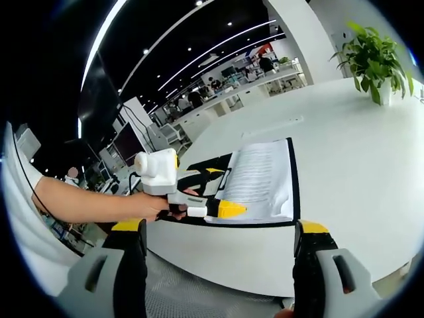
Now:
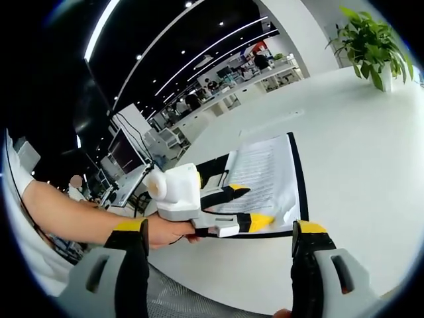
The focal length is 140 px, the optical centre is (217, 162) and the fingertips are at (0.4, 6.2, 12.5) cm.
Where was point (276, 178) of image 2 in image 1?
[273, 177]
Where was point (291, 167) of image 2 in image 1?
[287, 168]
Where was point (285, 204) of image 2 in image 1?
[279, 199]
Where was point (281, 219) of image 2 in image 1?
[276, 212]
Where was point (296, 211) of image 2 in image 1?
[289, 206]
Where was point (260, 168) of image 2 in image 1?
[258, 166]
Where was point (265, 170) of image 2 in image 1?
[264, 169]
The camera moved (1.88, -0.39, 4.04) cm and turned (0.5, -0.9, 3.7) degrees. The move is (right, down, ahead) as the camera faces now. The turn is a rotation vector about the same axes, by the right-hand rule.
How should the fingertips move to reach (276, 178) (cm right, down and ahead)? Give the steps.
Match in image 1: (273, 177)
Lens distortion: small
Without the rotation = (273, 177) rotated by (-0.5, 0.9, -3.7) degrees = (277, 175)
Disparity in y = 175 - 178 = -3 px, too small to triangulate
Estimated depth ~ 28.4 cm
Right of the camera ~ 12.8 cm
Down from the camera ~ 3.6 cm
Offset = (right, down, depth) - fingertips = (12.8, 3.6, 28.4) - (0.4, 6.2, 12.5) = (12.4, -2.6, 15.9) cm
Would closing now pinch that exact spot? no
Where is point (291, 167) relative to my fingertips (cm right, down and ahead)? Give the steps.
Match in image 1: (287, 168)
Lens distortion: small
Without the rotation = (287, 168) rotated by (-0.5, 0.9, -3.7) degrees = (290, 165)
Disparity in y = 165 - 167 = -2 px, too small to triangulate
Estimated depth ~ 28.2 cm
Right of the camera ~ 16.5 cm
Down from the camera ~ 1.2 cm
Offset = (right, down, depth) - fingertips = (16.5, 1.2, 28.2) - (0.4, 6.2, 12.5) = (16.1, -5.0, 15.7) cm
Would closing now pinch that exact spot? no
